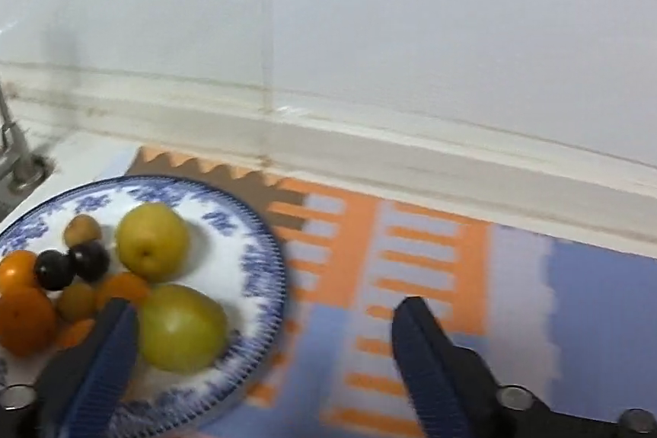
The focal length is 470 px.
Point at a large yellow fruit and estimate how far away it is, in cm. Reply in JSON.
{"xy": [150, 238], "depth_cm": 27.5}
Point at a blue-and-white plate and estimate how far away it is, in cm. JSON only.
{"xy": [234, 263], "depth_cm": 29.9}
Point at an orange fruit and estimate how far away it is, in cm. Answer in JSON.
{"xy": [23, 314], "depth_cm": 23.1}
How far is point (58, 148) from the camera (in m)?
0.435
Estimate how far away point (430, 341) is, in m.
0.090
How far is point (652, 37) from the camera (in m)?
0.237
